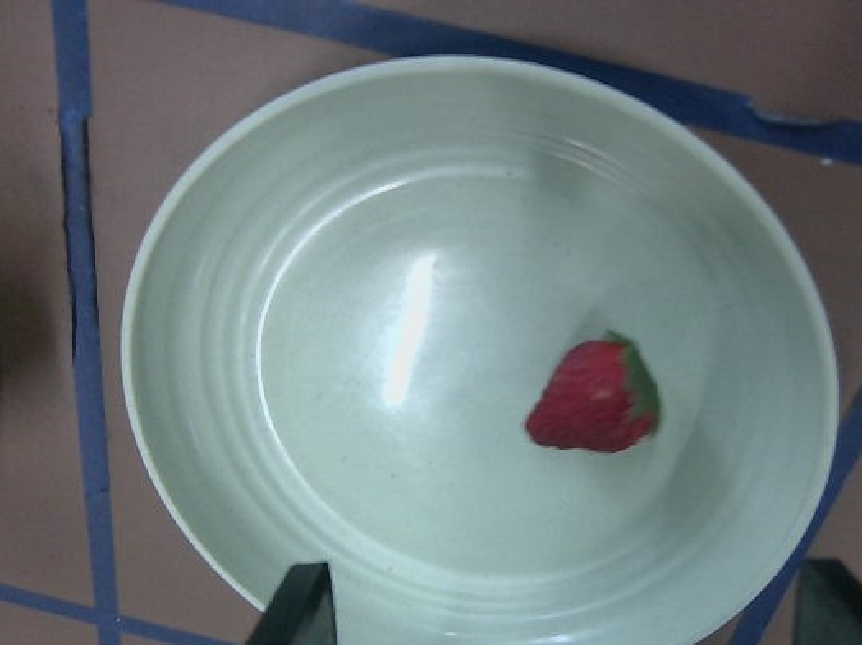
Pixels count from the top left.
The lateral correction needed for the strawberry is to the right.
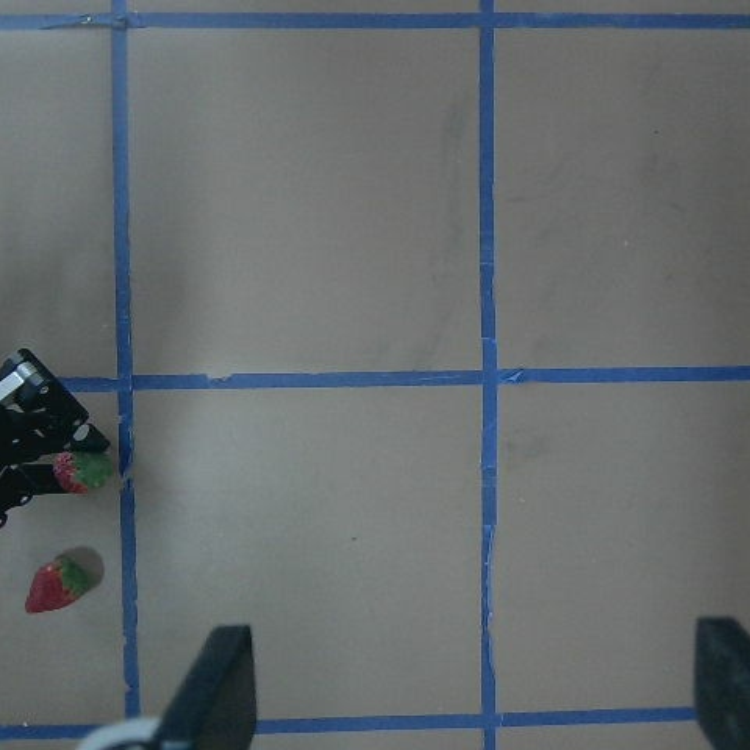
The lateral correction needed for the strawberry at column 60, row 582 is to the left.
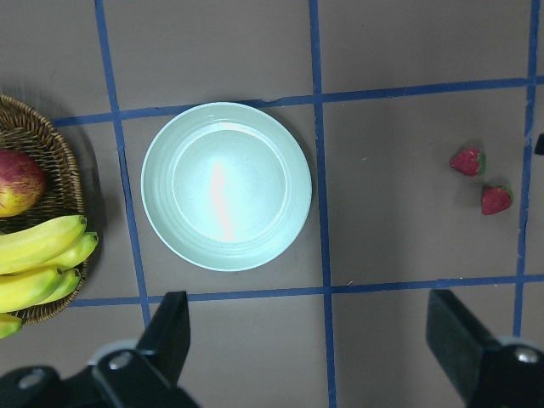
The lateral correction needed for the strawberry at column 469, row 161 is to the right.
